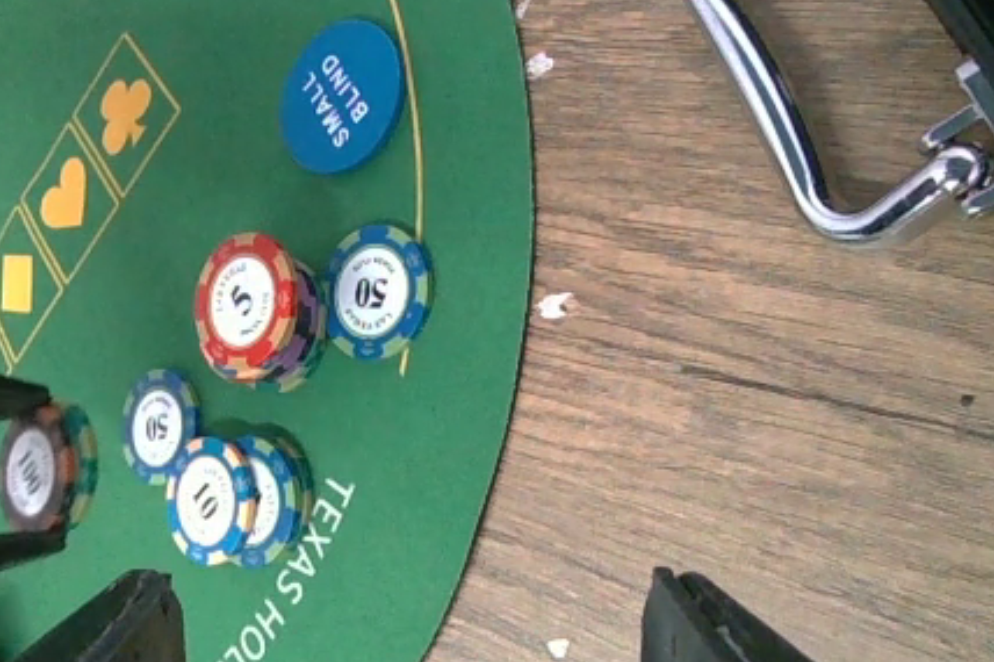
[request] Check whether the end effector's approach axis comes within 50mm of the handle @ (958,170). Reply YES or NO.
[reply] NO
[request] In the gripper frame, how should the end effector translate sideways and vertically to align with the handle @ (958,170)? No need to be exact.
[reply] 99mm to the right, 23mm up
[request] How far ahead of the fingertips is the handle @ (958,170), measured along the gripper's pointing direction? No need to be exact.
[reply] 89mm
